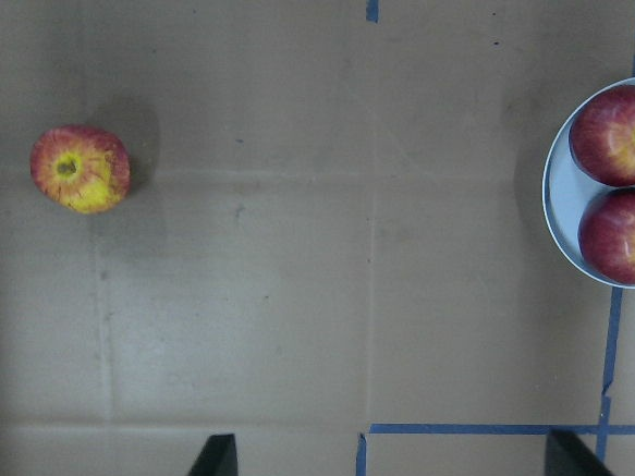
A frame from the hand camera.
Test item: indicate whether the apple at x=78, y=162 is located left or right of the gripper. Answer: Left.
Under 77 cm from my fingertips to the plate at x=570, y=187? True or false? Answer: True.
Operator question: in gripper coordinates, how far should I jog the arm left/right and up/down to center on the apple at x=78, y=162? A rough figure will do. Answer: 0.22 m left, 0.11 m up.
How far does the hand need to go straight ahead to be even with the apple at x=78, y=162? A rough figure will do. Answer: 0.24 m.
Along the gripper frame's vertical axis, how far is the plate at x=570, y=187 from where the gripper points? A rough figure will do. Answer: 0.10 m up.
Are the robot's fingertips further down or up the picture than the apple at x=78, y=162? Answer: Down.
